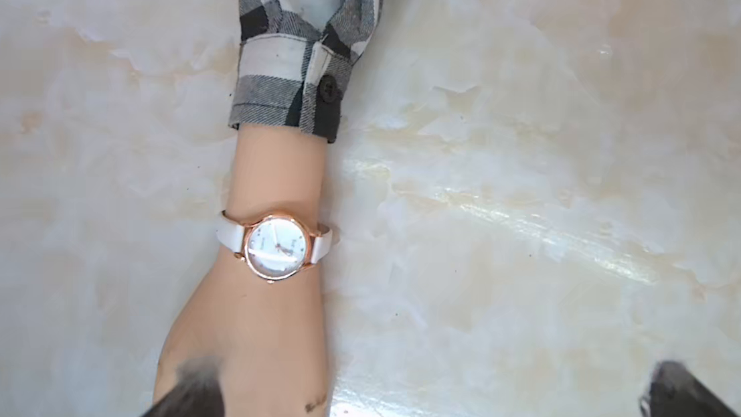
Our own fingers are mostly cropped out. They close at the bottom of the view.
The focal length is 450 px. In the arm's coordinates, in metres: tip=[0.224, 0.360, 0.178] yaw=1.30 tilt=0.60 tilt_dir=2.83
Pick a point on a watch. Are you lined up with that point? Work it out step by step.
Watch: at (276, 247)
Where the gripper would land, going straight down: (419, 279)
Gap right in the image ≈ -0.071 m
Gap up in the image ≈ 0.020 m
Image right, in the arm's axes = (cos(yaw), sin(yaw)) = (cos(1.30), sin(1.30)) = (0.267, 0.964)
Image up, in the arm's axes = (-sin(yaw), cos(yaw)) = (-0.964, 0.267)
Move = gap right × image right + gap up × image up = -0.071 × (0.267, 0.964) + 0.020 × (-0.964, 0.267) = (-0.038, -0.063) m
New position = tip + move = (0.224, 0.360) + (-0.038, -0.063) = (0.186, 0.297) m
Distance to move = √((-0.038)² + (-0.063)²) = 0.074 m
Lined up (within 0.02 m)? 0.074 ≥ 0.02, so no
